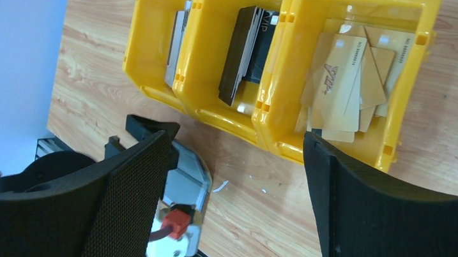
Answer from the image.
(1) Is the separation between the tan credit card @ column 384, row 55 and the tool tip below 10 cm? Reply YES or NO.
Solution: NO
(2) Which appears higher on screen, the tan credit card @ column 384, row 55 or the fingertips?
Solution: the tan credit card @ column 384, row 55
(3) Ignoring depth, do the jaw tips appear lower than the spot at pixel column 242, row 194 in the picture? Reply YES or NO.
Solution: NO
